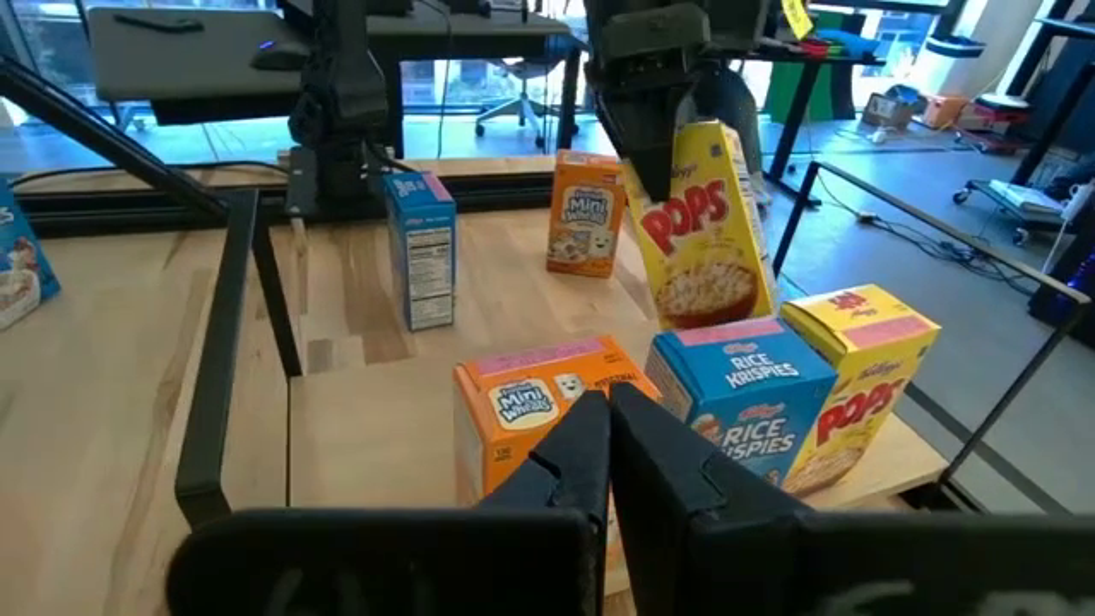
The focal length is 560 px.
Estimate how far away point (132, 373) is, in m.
0.423
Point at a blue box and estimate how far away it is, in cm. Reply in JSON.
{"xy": [743, 379], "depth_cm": 23.1}
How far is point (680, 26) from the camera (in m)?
0.279
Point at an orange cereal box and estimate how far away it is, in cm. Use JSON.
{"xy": [587, 190], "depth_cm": 55.4}
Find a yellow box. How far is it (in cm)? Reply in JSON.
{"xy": [712, 284], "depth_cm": 34.5}
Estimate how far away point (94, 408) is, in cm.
39.3
